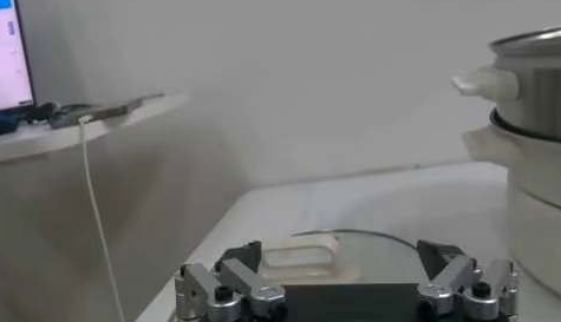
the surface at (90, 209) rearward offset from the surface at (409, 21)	27.1 centimeters
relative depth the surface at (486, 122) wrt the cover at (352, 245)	17.2 centimeters
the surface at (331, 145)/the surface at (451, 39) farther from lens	the surface at (331, 145)
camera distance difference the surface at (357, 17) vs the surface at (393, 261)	22.6 centimeters
